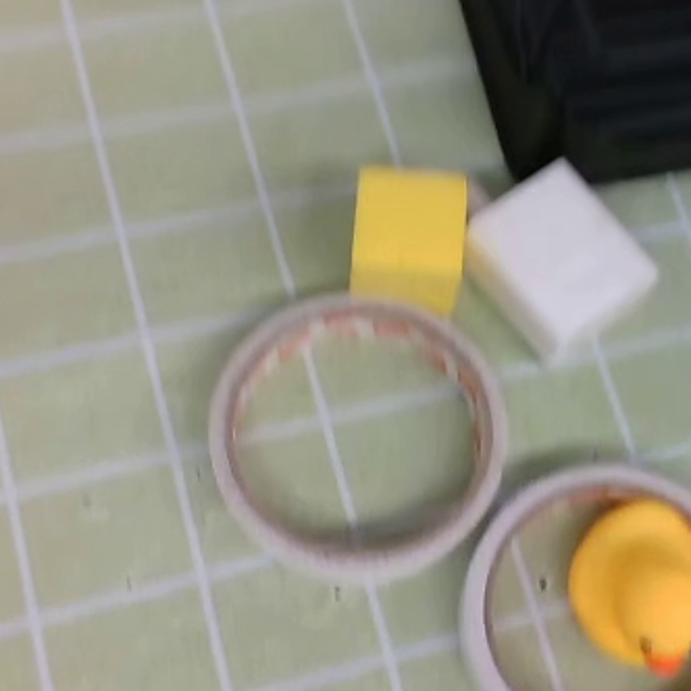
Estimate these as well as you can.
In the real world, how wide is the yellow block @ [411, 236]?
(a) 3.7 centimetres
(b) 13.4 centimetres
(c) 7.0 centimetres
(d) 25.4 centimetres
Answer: a
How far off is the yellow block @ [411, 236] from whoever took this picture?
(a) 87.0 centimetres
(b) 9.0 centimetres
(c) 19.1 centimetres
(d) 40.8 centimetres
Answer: d
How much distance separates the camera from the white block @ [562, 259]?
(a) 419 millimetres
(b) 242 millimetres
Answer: a
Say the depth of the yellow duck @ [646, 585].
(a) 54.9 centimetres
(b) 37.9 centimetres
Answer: b
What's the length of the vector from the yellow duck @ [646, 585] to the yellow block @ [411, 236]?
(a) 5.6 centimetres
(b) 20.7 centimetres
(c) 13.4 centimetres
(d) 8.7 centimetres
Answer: c
